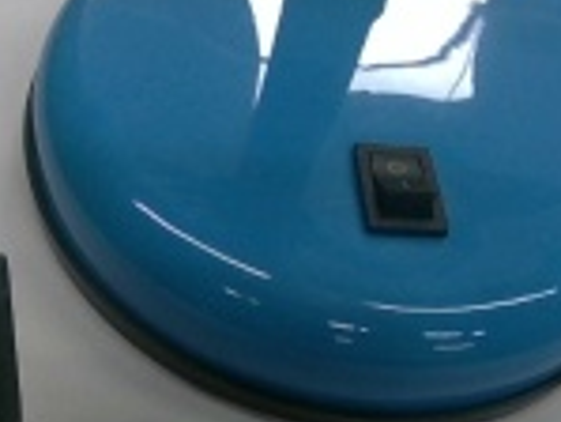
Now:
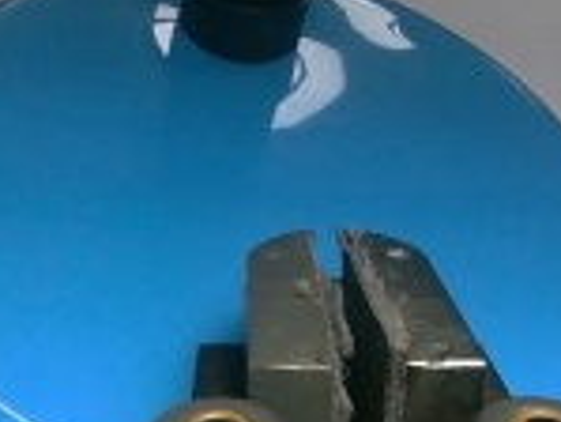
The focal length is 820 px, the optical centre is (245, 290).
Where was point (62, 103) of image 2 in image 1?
[205, 9]
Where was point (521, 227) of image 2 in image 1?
out of view
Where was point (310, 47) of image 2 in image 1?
out of view
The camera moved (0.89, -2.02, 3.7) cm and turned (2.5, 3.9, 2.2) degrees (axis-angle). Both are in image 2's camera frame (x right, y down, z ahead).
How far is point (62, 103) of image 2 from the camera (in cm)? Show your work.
Match in image 1: (205, 9)
Lens distortion: small
Corrected for the turn = (205, 9) rotated by (-2.5, -3.9, -2.2) degrees = (140, 50)
Disparity in x = 140 − 62 = 78 px
Pixels from centre = 140 − 245 = -105 px
Depth = (focal length × move right − pixels from centre × move ahead) ÷ disparity = (820 × 0.89 − (-105) × 3.7) ÷ 78 = (729.8 − (-388.5)) ÷ 78 = 1118.3 ÷ 78 = 14.3 cm
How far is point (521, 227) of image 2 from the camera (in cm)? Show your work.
Match in image 1: out of view, so can't triangulate
Estimated depth ≈ 14.2 cm
